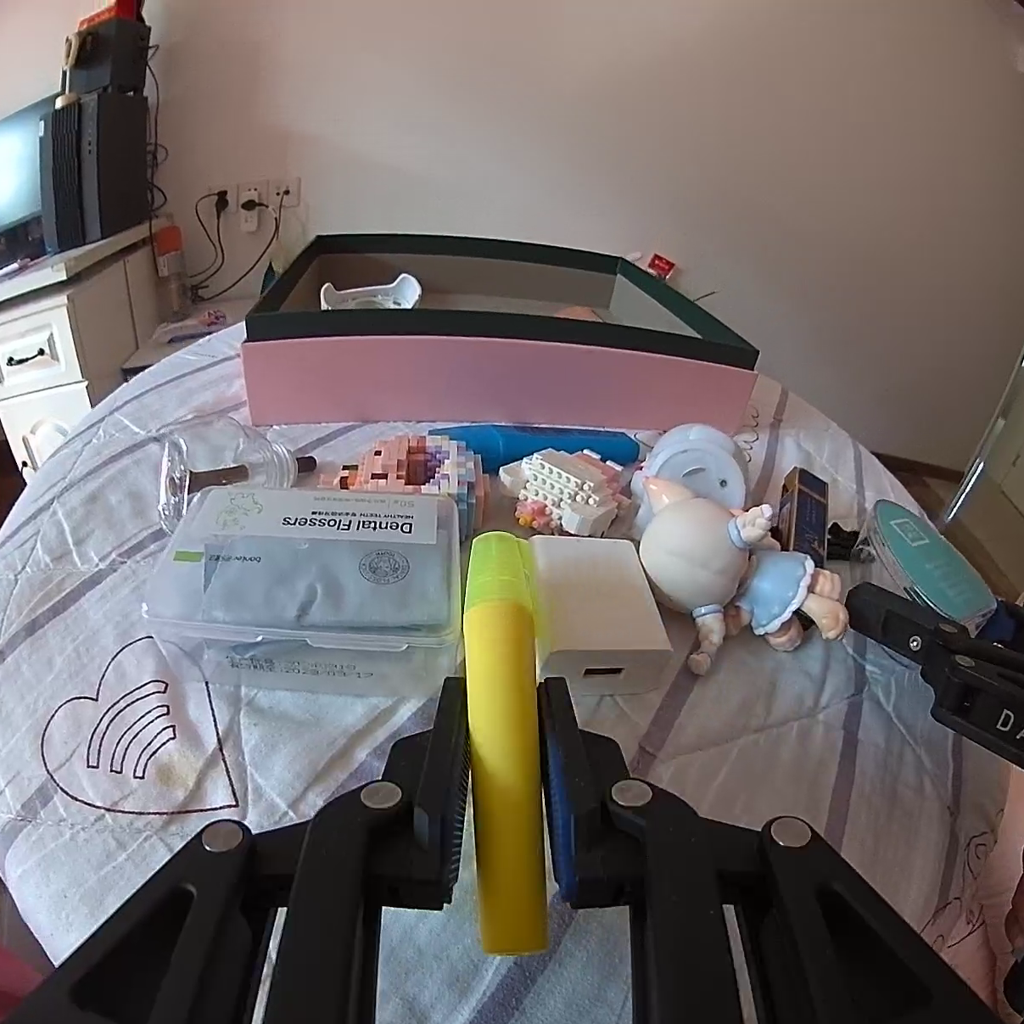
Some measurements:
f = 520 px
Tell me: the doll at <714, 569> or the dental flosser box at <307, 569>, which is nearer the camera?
Going with the dental flosser box.

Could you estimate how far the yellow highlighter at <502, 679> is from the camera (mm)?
Its depth is about 97 millimetres.

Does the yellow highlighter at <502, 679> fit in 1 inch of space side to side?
yes

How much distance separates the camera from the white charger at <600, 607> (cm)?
It's 15 centimetres away.

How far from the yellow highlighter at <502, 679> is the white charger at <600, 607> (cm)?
~6 centimetres

